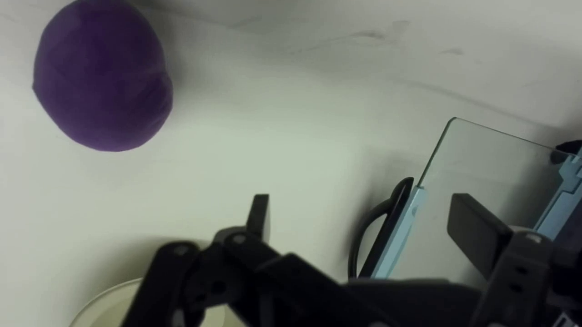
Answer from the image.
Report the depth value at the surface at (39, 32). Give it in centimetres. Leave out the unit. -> 20.6
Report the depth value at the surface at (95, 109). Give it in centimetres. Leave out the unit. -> 17.3
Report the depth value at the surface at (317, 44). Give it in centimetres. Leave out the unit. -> 23.8
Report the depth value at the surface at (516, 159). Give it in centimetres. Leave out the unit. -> 30.8
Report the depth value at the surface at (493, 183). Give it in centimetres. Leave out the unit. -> 31.4
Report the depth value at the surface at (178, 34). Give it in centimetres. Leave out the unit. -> 22.0
